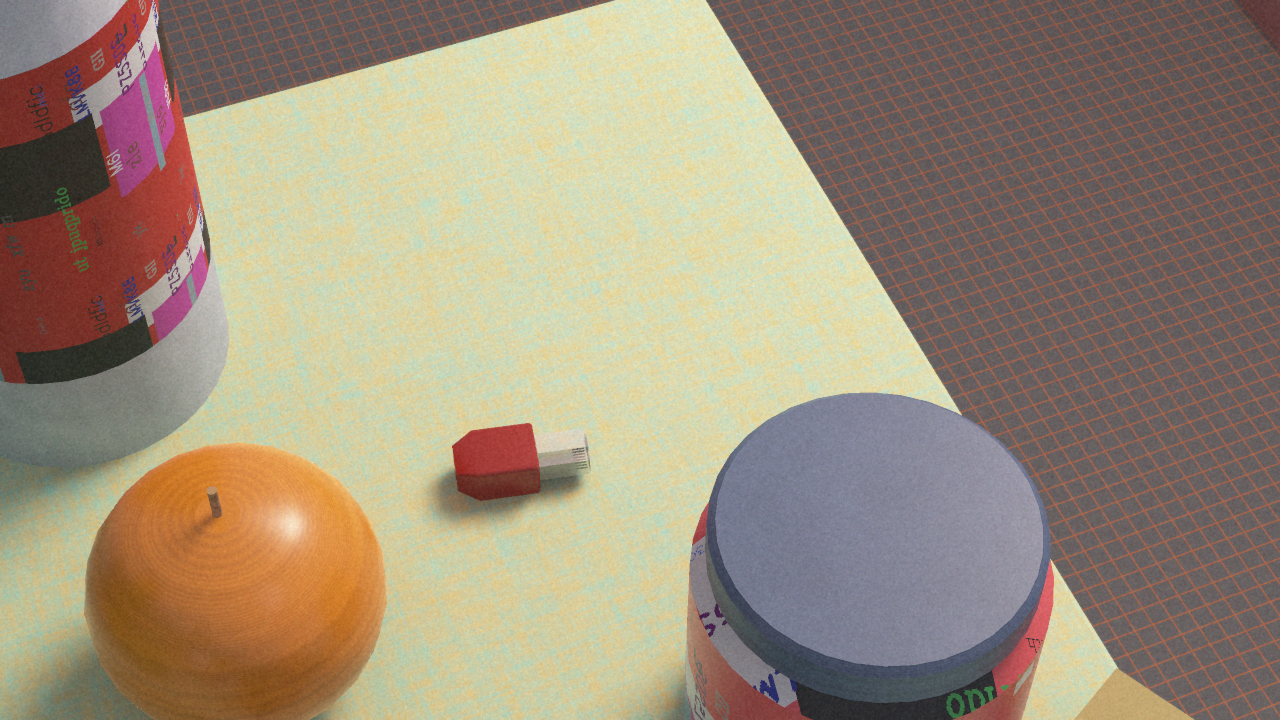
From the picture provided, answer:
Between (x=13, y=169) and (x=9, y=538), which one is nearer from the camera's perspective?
(x=13, y=169)

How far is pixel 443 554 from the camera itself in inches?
24.90

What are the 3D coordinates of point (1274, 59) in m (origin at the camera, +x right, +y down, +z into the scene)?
(0.587, -0.278, 2.061)

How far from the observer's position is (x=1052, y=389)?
5.972ft

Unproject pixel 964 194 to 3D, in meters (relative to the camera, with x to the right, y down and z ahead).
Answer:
(0.285, -0.145, 1.953)

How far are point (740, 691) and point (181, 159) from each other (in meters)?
0.21

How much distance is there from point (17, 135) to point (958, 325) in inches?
54.38

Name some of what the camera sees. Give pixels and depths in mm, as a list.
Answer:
- jar (867, 570): 516 mm

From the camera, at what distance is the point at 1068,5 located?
210.4cm

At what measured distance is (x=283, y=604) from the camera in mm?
548

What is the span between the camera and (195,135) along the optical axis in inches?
28.89

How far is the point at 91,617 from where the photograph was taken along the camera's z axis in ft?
1.85

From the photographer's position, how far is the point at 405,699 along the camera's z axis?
23.76 inches

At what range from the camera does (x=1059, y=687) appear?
60.7 cm

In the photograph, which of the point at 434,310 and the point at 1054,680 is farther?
the point at 434,310

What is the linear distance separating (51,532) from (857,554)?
248 millimetres

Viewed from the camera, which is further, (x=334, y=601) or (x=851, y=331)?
(x=851, y=331)

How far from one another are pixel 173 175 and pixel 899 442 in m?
0.21
